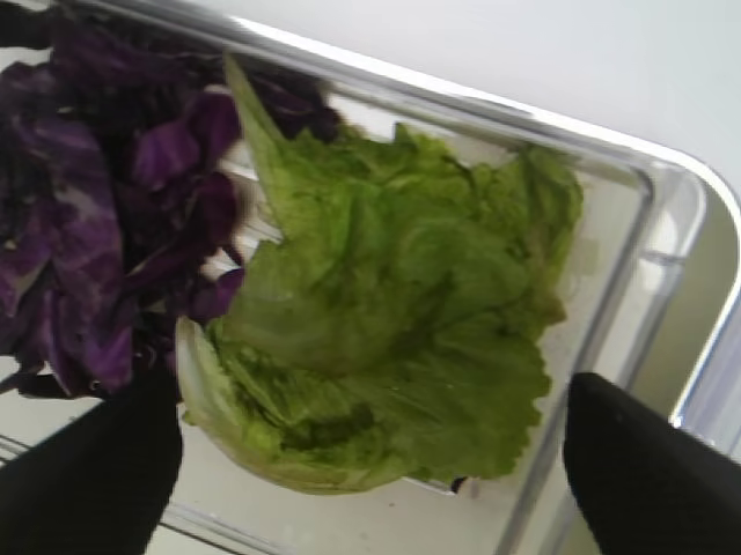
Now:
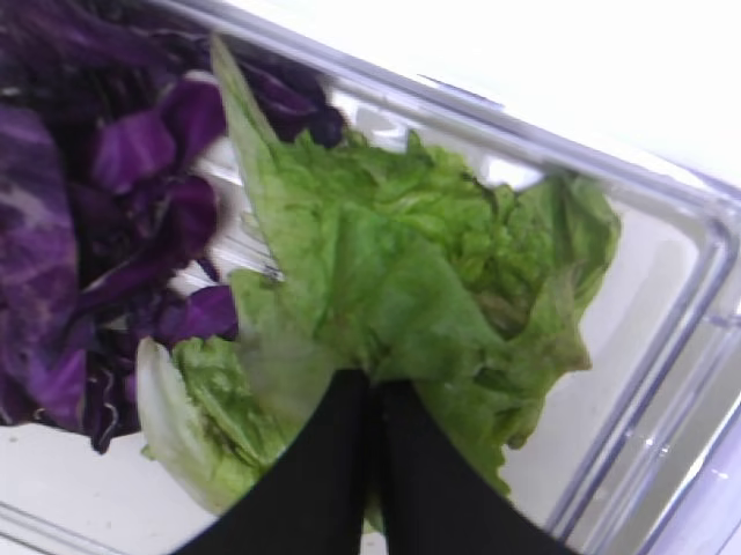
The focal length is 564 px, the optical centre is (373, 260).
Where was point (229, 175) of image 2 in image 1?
[246, 172]
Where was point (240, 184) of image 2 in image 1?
[255, 179]
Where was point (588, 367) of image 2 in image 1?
[563, 317]
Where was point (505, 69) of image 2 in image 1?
[474, 64]
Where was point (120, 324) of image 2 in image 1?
[160, 307]
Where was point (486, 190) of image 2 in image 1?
[465, 169]
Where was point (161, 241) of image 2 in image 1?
[191, 231]
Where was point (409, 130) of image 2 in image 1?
[395, 122]
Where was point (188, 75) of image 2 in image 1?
[206, 89]
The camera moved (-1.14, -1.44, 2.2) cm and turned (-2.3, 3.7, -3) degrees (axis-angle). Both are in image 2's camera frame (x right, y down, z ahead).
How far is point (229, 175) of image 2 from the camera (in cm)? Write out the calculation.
In image 1: (246, 172)
Lens distortion: small
With the camera's turn undone = (246, 172) rotated by (2.3, -3.7, 3) degrees = (212, 139)
Parallax in y = 139 - 175 = -36 px
Pixels from centre = 139 - 260 = -121 px
Depth = (focal length * move down - pixels from centre * move ahead) / parallax = (564 * (-1.44) - (-121) * 2.2) / (-36) = (-812.16 - (-266.2)) / (-36) = -545.96 / (-36) = 15.2 cm
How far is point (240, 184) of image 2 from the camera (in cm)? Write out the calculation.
In image 1: (255, 179)
Lens distortion: small
With the camera's turn undone = (255, 179) rotated by (2.3, -3.7, 3) degrees = (221, 147)
Parallax in y = 147 - 184 = -37 px
Pixels from centre = 147 - 260 = -113 px
Depth = (focal length * move down - pixels from centre * move ahead) / parallax = (564 * (-1.44) - (-113) * 2.2) / (-37) = (-812.16 - (-248.6)) / (-37) = -563.56 / (-37) = 15.2 cm
